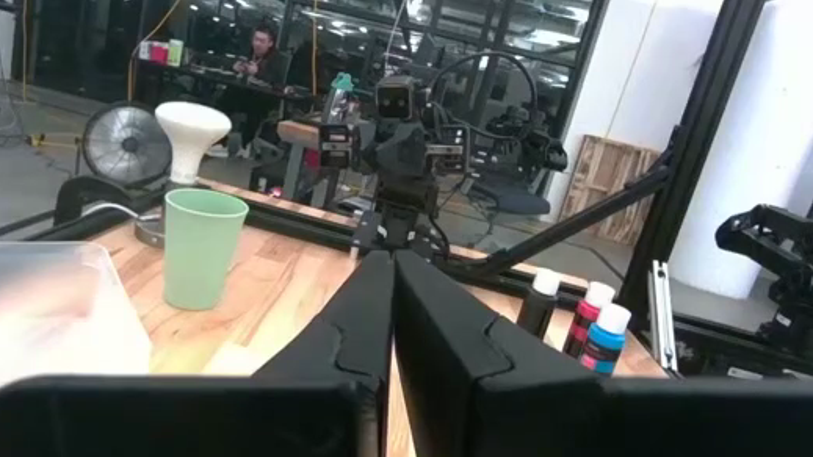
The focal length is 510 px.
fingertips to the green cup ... 40.0 cm
